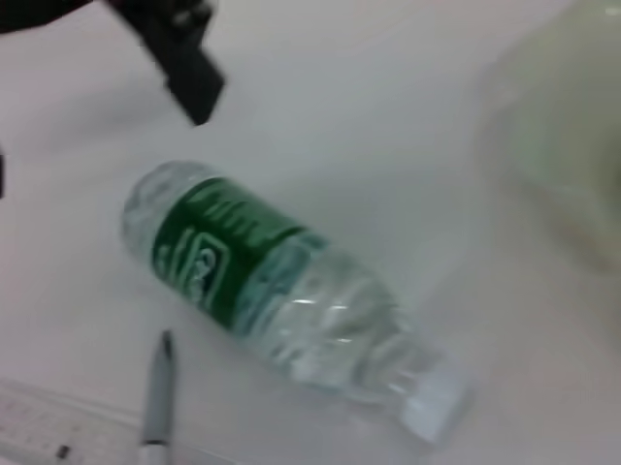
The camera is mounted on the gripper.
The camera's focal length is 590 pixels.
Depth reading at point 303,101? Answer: 38 cm.
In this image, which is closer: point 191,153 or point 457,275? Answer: Point 457,275.
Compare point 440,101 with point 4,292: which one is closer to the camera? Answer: Point 4,292.
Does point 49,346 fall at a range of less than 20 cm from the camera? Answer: No.
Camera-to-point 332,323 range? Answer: 24 cm.
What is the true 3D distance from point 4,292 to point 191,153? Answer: 13 cm.
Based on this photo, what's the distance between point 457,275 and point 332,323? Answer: 9 cm.
